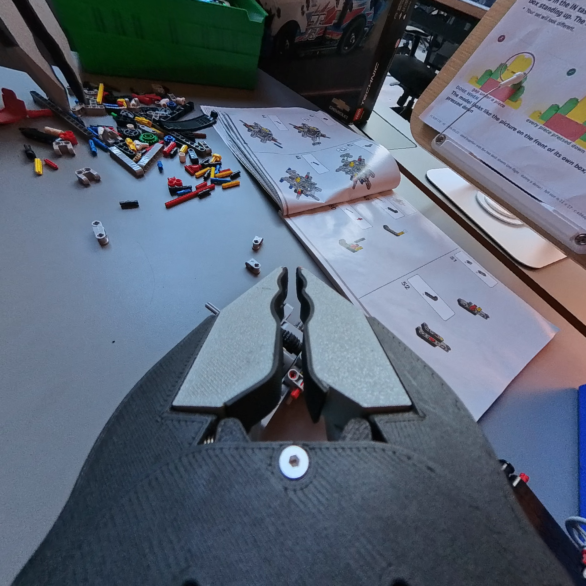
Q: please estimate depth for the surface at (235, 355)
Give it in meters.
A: 0.079 meters
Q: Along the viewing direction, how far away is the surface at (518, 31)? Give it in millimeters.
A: 280 millimeters
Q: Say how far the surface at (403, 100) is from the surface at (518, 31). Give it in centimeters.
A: 222.6 centimeters
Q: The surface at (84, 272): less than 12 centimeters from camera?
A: No
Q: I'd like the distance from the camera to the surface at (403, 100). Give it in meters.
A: 1.995 meters
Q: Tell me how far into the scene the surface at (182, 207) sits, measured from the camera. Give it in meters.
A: 0.265 meters
